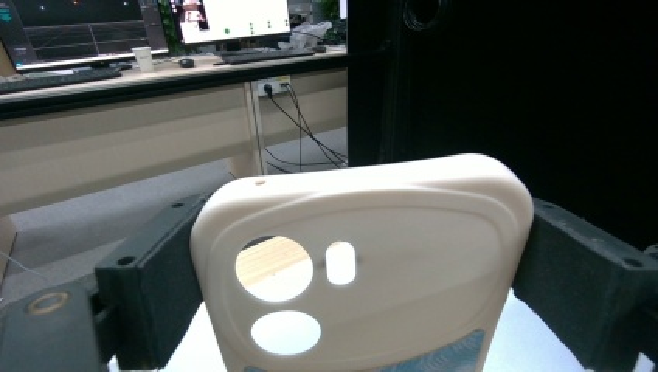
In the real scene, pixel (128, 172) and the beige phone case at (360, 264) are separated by 159.5 cm, point to point.
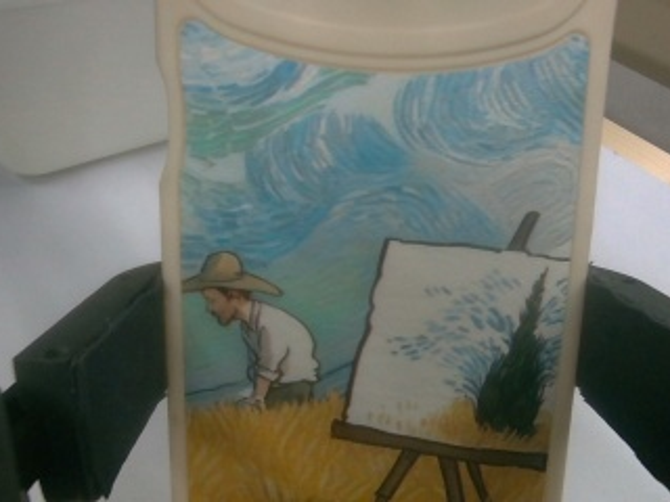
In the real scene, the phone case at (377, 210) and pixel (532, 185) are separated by 2.7 cm, point to point.
